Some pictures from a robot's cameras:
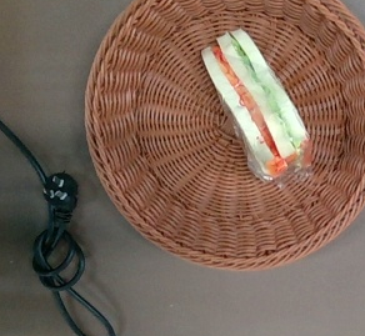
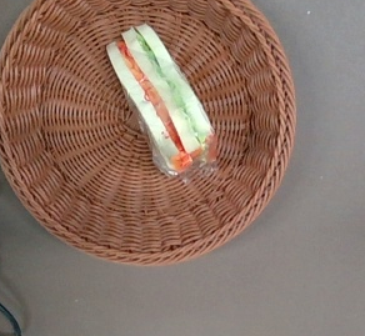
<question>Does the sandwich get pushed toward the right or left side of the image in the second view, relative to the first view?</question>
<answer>left</answer>
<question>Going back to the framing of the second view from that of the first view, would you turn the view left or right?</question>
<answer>right</answer>
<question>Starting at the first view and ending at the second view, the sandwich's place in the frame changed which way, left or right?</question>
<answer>left</answer>
